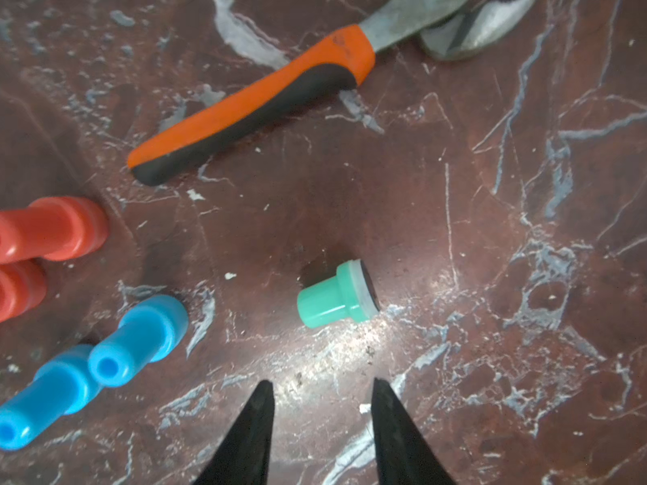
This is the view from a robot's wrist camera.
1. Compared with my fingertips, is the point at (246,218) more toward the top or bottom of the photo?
The point at (246,218) is closer to the top edge than the fingertips.
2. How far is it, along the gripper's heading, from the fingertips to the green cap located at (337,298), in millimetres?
34 millimetres.
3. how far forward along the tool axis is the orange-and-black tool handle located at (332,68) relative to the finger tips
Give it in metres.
The orange-and-black tool handle located at (332,68): 0.063 metres.
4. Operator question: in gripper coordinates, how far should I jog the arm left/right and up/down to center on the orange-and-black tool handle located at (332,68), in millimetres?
You'd move 3 millimetres right and 96 millimetres up.
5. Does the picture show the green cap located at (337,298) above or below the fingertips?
In the picture, the green cap located at (337,298) is above the fingertips.
